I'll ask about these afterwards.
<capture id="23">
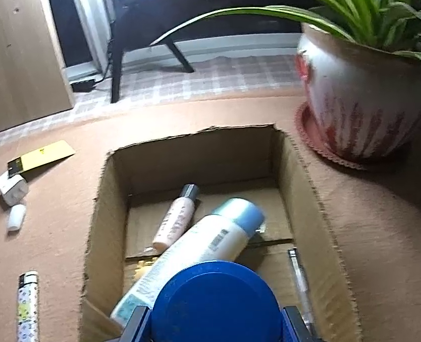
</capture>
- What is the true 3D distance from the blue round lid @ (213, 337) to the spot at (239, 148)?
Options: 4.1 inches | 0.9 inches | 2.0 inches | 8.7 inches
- 8.7 inches
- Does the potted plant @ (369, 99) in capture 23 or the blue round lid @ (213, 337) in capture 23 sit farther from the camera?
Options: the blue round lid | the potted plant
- the potted plant
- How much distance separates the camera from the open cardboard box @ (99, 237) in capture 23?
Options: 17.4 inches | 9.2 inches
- 9.2 inches
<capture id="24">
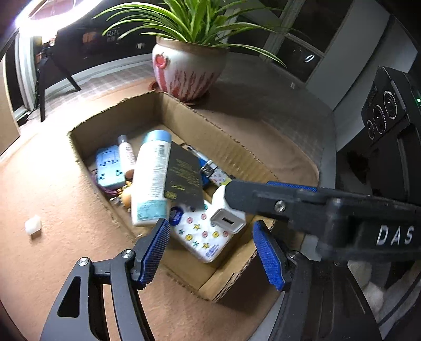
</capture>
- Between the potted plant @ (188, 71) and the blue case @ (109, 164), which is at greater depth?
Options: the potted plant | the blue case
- the potted plant
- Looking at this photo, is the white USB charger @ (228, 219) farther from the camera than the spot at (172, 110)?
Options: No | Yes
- No
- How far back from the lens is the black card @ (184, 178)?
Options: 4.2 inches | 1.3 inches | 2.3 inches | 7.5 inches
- 7.5 inches
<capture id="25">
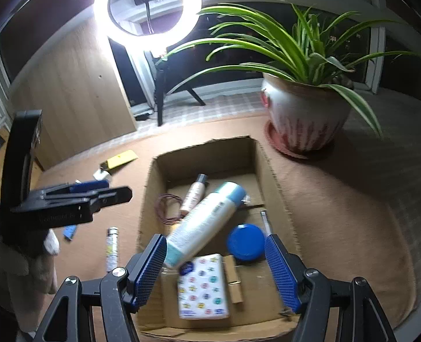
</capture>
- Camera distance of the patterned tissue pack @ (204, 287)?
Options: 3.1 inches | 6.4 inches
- 6.4 inches
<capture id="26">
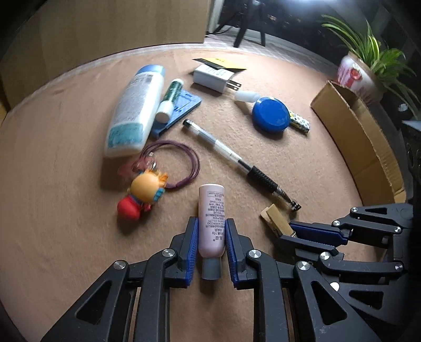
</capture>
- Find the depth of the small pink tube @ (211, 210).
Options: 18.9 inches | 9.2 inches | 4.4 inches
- 4.4 inches
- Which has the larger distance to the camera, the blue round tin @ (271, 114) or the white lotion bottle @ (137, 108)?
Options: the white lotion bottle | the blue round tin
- the blue round tin
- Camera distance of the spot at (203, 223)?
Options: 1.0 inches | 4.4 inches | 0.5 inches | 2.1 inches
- 4.4 inches
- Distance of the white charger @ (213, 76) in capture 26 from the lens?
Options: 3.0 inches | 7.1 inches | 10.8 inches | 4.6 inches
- 7.1 inches
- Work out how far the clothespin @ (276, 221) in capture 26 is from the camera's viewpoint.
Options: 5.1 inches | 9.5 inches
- 5.1 inches
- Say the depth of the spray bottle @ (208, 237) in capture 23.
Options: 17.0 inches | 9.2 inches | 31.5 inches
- 9.2 inches
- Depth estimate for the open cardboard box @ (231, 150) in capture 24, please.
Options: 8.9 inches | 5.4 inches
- 8.9 inches
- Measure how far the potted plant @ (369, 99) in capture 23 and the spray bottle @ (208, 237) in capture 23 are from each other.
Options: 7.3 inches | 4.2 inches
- 7.3 inches
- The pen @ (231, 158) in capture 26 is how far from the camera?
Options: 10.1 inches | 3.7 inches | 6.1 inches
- 6.1 inches
